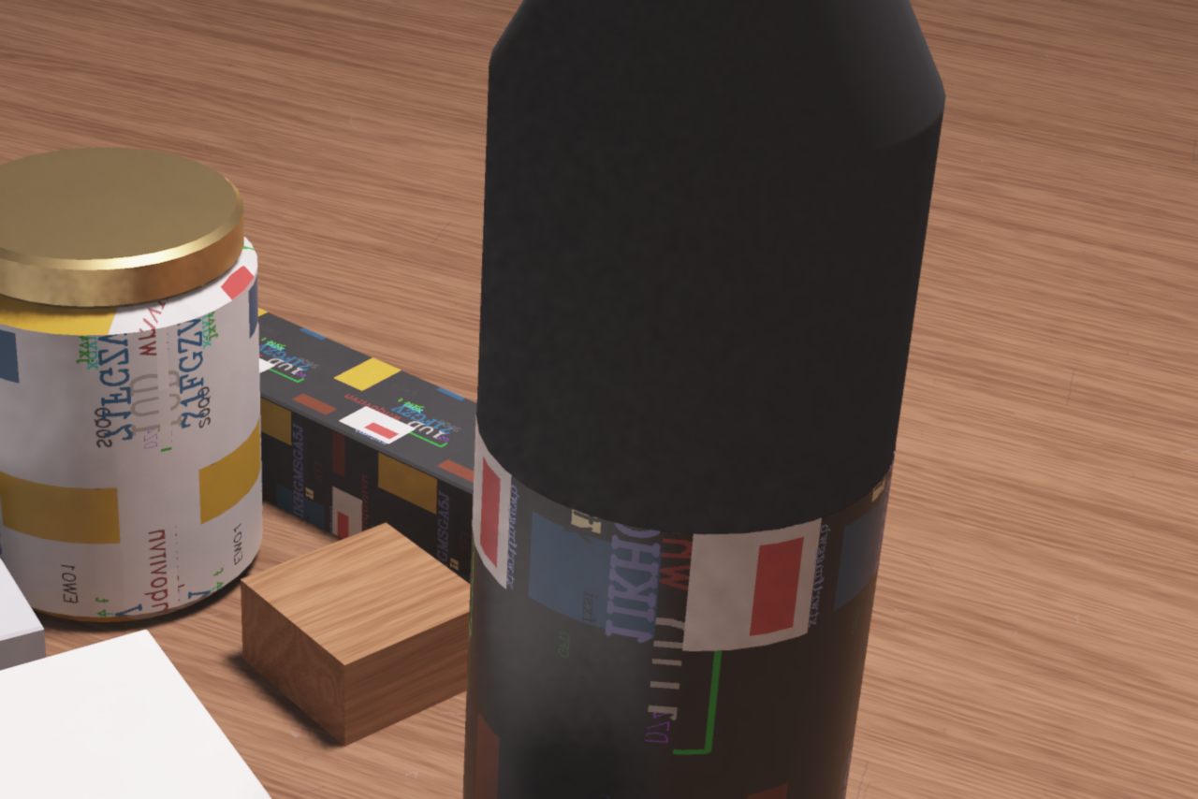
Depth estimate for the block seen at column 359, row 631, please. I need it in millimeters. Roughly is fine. about 604 millimetres
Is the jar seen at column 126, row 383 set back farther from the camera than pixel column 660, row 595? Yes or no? yes
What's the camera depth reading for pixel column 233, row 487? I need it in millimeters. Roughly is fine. about 646 millimetres
